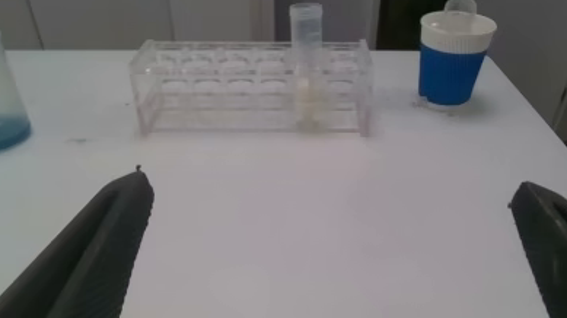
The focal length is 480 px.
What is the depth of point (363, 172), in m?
0.438
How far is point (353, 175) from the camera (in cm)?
43.4
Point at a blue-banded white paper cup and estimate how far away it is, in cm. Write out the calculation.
Position in the image: (459, 31)
Endpoints: (422, 41), (482, 63)
Apparent size = √((482 - 422)² + (63 - 41)²) = 64 px
Actual size ≈ 6.8 cm
Depth = focal length · actual size / apparent size = 480 · 6.8 / 64 = 51.0 cm
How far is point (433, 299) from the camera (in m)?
0.322
